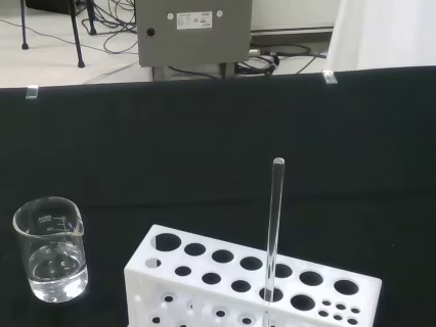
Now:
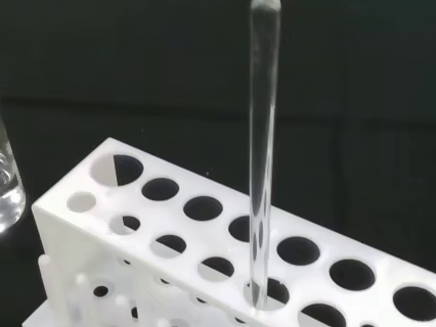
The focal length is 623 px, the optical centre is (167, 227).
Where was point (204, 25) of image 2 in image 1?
[166, 144]
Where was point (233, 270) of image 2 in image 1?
[250, 285]
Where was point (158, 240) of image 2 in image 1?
[204, 276]
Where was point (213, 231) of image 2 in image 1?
[232, 267]
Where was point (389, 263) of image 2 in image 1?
[328, 270]
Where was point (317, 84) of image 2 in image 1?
[252, 176]
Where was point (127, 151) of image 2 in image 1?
[168, 231]
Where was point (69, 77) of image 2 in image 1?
[84, 190]
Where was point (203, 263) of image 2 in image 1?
[233, 284]
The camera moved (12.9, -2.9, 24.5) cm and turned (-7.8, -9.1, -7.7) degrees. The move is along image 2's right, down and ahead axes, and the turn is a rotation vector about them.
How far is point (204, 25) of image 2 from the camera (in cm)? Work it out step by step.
Match in image 1: (166, 144)
Lens distortion: small
Corrected for the turn = (166, 144) rotated by (7.8, 9.1, 7.7) degrees = (285, 61)
Shift in x = 285 - 204 = 81 px
Pixels from centre = 285 - 167 = 118 px
Depth = (focal length * move right - pixels from centre * move ahead) / shift = (623 * 12.9 - 118 * 24.5) / 81 = (8036.7 - 2891) / 81 = 5145.7 / 81 = 63.5 cm
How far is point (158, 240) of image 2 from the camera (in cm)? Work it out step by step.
Match in image 1: (204, 276)
Lens distortion: small
Corrected for the turn = (204, 276) rotated by (7.8, 9.1, 7.7) degrees = (303, 203)
Shift in x = 303 - 158 = 145 px
Pixels from centre = 303 - 167 = 136 px
Depth = (focal length * move right - pixels from centre * move ahead) / shift = (623 * 12.9 - 136 * 24.5) / 145 = (8036.7 - 3332) / 145 = 4704.7 / 145 = 32.4 cm
